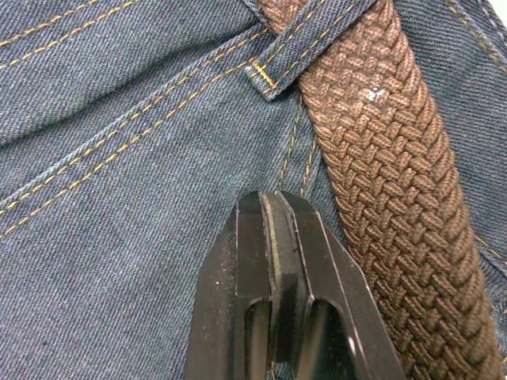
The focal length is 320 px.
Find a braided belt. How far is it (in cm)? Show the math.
Position in the image: (387, 174)
Edges: (341, 220), (459, 184)
Span in the image = sqrt((459 - 341)^2 + (220 - 184)^2) = 123 px
True span: about 3.1 cm
Depth = focal length * true span / span in the image = 320 * 3.1 / 123 = 8.1 cm
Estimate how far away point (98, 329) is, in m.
0.090
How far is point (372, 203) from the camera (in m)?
0.085
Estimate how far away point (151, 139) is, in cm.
9.5
